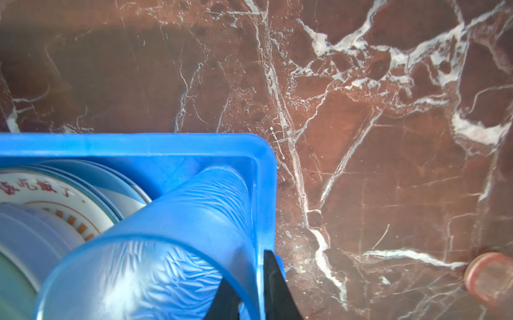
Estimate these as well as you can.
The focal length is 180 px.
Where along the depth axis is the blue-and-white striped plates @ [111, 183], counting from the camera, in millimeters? Approximately 183 millimeters.
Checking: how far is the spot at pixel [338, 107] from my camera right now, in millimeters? Approximately 198 millimeters.
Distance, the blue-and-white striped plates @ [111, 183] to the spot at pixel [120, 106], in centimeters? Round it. Approximately 8 centimeters.
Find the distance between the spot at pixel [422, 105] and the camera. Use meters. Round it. Approximately 0.20 meters.
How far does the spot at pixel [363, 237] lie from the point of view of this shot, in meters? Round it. Approximately 0.22 meters.
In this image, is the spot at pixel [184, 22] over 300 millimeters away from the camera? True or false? False.
